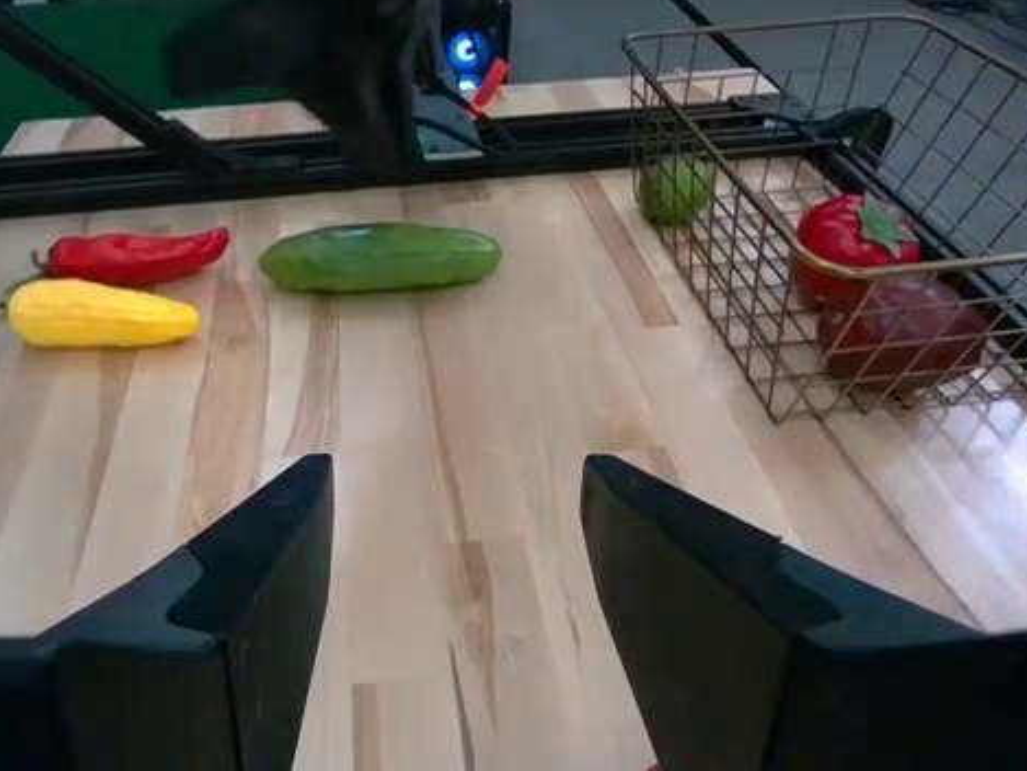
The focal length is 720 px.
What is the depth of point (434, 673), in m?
0.303
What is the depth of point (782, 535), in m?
0.345
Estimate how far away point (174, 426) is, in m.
0.412
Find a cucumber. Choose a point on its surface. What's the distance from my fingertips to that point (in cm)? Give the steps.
Where the fingertips would meet: at (478, 493), depth ≈ 10.9 cm
Cucumber: at (375, 257), depth ≈ 47.2 cm
Ahead = object depth − fingertip depth = 47.2 − 10.9 = 36.3 cm
Right of the fingertips ≈ -3.3 cm
Down from the fingertips ≈ -9.4 cm
Straight-line distance = √(ahead² + right² + down²) = √(36.3² + (-3.3)² + (-9.4)²) = 37.6 cm
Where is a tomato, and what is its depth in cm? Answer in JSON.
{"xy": [857, 233], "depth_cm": 42.2}
